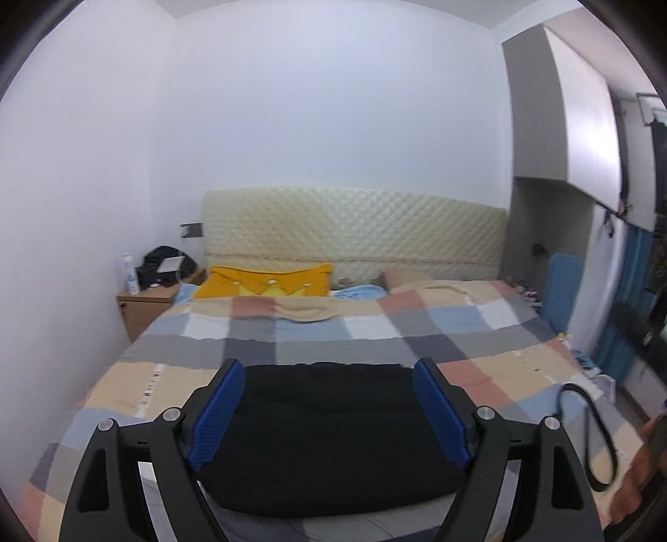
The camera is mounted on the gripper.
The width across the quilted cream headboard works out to 46.4 cm.
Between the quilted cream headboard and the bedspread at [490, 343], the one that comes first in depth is the bedspread.
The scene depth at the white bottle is 101.2 cm.
